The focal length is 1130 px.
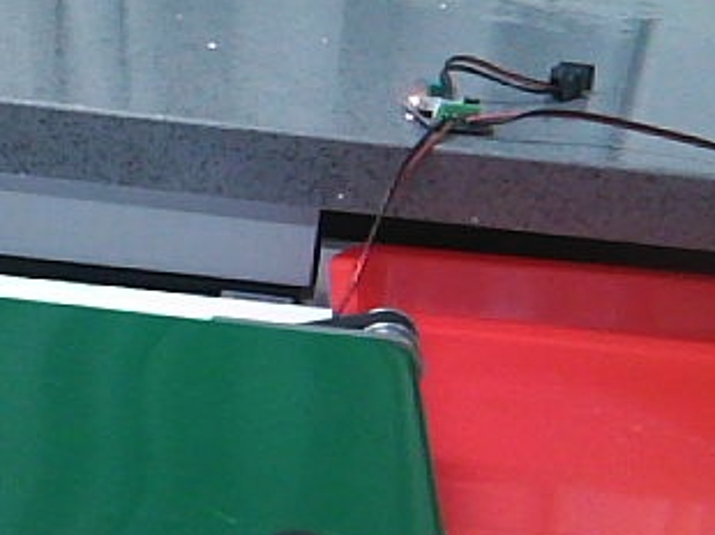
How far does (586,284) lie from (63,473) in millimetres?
355

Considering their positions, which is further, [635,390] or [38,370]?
[635,390]

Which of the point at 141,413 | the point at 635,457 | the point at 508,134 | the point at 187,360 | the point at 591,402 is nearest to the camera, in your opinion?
the point at 141,413

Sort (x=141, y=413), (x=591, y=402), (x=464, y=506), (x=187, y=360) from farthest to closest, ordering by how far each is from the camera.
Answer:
1. (x=591, y=402)
2. (x=464, y=506)
3. (x=187, y=360)
4. (x=141, y=413)

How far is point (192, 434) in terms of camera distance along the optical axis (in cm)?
34.5

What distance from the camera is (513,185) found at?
0.57m

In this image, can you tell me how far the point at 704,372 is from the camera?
0.59m

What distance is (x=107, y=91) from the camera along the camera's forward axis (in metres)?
0.58

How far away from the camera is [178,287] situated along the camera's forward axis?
2.002 ft

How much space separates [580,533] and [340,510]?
0.519 ft

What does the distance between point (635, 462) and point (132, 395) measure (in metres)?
0.24

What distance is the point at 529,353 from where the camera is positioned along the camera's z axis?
1.911ft

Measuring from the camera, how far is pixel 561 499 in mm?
467

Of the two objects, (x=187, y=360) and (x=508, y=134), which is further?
(x=508, y=134)

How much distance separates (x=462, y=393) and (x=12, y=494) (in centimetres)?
27.3

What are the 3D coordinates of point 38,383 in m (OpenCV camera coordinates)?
(-0.103, 0.038, 0.358)

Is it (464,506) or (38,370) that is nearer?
(38,370)

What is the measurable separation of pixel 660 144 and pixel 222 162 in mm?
231

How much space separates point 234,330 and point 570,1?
69.4 centimetres

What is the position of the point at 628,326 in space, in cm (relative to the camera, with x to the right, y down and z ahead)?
(14.1, 3.1, 61.3)

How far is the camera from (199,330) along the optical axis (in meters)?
0.41

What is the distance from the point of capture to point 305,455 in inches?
13.55

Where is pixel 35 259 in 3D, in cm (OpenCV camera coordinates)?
(-17.3, -0.5, 59.8)
